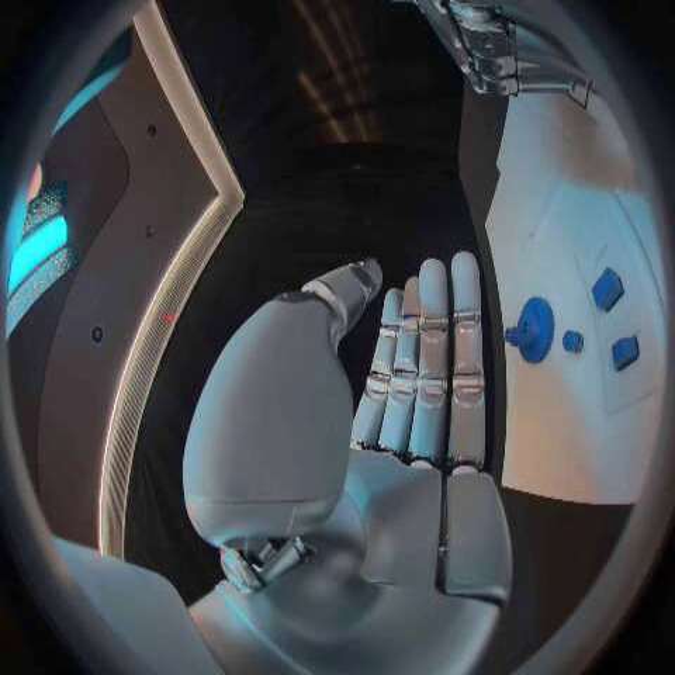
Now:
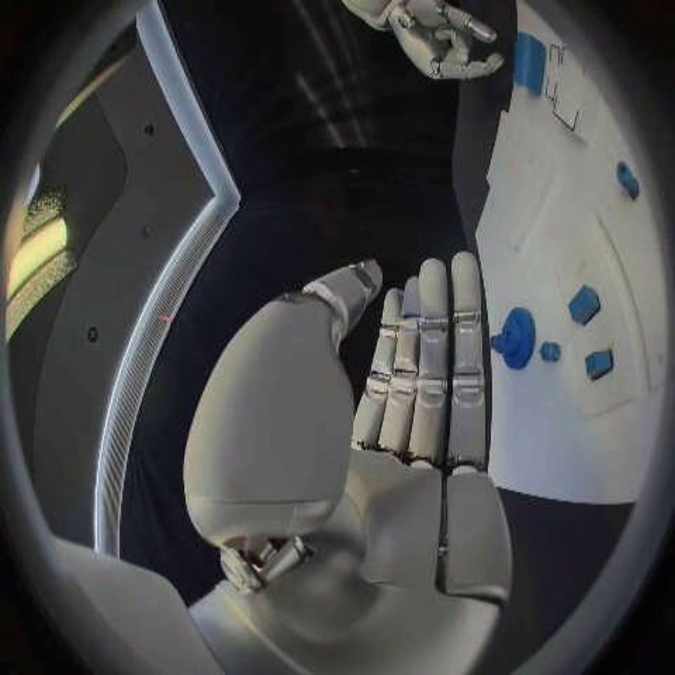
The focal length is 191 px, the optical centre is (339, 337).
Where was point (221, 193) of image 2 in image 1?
[225, 192]
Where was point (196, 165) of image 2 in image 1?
[198, 164]
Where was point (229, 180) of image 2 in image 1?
[233, 179]
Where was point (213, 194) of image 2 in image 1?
[216, 193]
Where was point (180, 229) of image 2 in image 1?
[183, 229]
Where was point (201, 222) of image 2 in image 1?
[204, 222]
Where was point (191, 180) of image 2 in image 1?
[194, 180]
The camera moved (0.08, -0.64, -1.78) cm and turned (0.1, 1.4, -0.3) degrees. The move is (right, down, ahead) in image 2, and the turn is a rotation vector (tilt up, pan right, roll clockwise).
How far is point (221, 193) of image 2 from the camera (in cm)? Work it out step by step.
Match in image 1: (225, 192)
Lens distortion: too large to triangulate
Depth ≈ 134.8 cm
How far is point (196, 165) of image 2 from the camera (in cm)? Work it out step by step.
Match in image 1: (198, 164)
Lens distortion: too large to triangulate
Depth ≈ 107.3 cm
